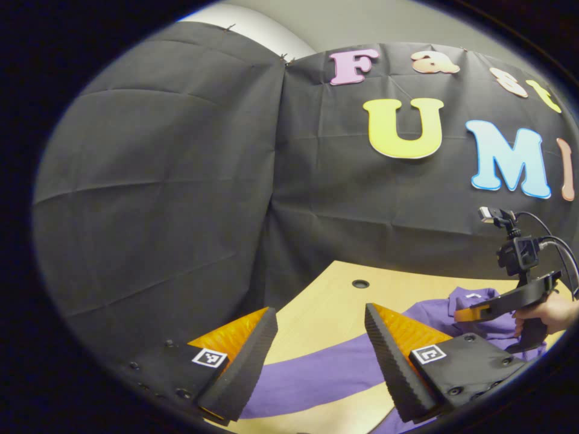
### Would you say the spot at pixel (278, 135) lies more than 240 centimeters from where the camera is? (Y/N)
N.

